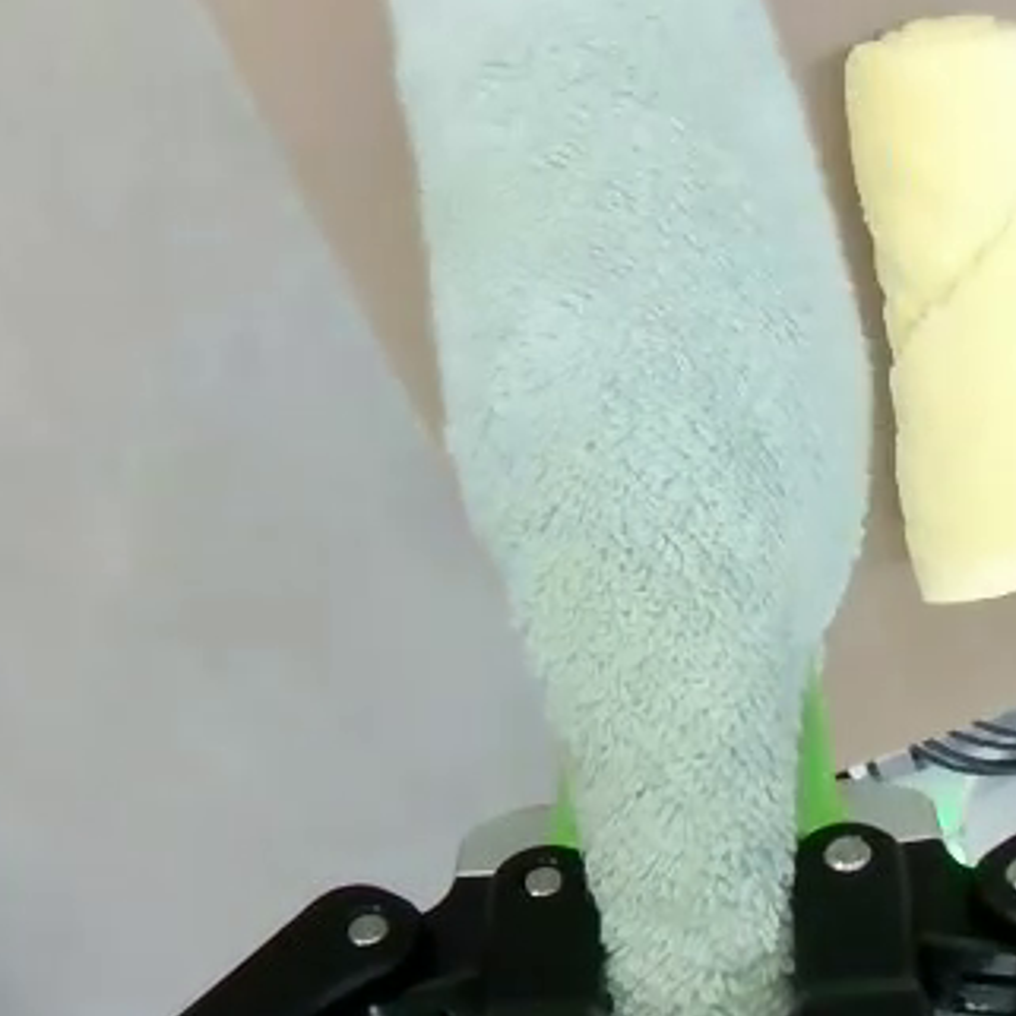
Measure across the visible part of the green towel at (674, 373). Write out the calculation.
Physical size ≈ 5.6 cm
Edge pixels: (448, 431), (859, 326)
Size in pixels = sqrt((859 - 448)^2 + (431 - 326)^2) = 424 px
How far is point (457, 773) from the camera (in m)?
1.63
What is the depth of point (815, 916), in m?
0.10
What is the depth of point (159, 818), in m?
1.76
